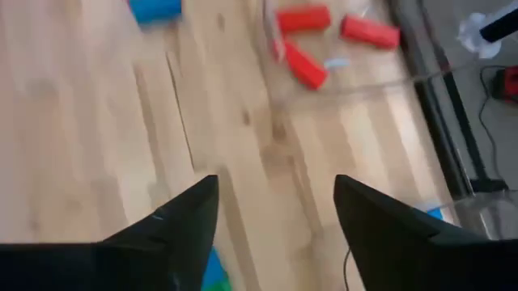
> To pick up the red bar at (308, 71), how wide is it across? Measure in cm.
3.3 centimeters
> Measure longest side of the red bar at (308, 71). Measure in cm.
6.5 centimeters
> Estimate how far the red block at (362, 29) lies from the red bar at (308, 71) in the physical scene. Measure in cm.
11.6 centimeters
